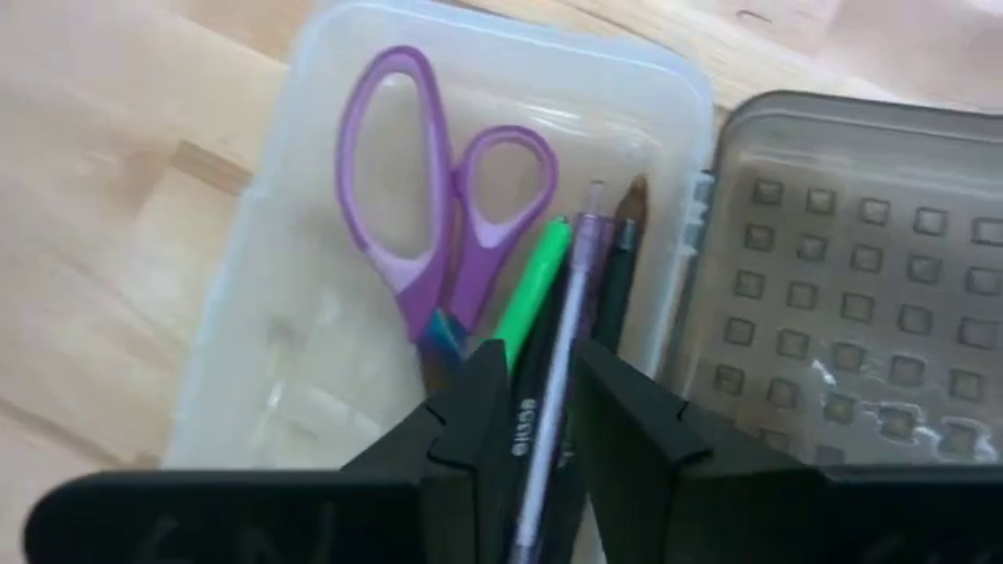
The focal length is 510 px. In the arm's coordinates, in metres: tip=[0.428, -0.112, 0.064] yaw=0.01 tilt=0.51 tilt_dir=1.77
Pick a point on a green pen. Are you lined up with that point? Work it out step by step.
Green pen: at (533, 298)
Where the gripper would land: (547, 361)
Offset right in the image ≈ -0.005 m
Offset up in the image ≈ 0.021 m
Image right, in the arm's axes = (cos(yaw), sin(yaw)) = (cos(0.01), sin(0.01)) = (1.000, 0.010)
Image up, in the arm's axes = (-sin(yaw), cos(yaw)) = (-0.010, 1.000)
Move = offset right × image right + offset up × image up = -0.005 × (1.000, 0.010) + 0.021 × (-0.010, 1.000) = (-0.005, 0.021) m
New position = tip + move = (0.428, -0.112) + (-0.005, 0.021) = (0.423, -0.091) m
Length of the move = √((-0.005)² + 0.021²) = 0.022 m
Lined up (within 0.02 m)? 0.022 ≥ 0.02, so no
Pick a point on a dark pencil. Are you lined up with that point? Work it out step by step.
Dark pencil: at (622, 259)
Where the gripper would land: (547, 361)
Offset right in the image ≈ 0.025 m
Offset up in the image ≈ 0.035 m
Image right, in the arm's axes = (cos(yaw), sin(yaw)) = (cos(0.01), sin(0.01)) = (1.000, 0.010)
Image up, in the arm's axes = (-sin(yaw), cos(yaw)) = (-0.010, 1.000)
Move = offset right × image right + offset up × image up = 0.025 × (1.000, 0.010) + 0.035 × (-0.010, 1.000) = (0.025, 0.035) m
New position = tip + move = (0.428, -0.112) + (0.025, 0.035) = (0.453, -0.077) m
Length of the move = √(0.025² + 0.035²) = 0.043 m
Lined up (within 0.02 m)? 0.043 ≥ 0.02, so no
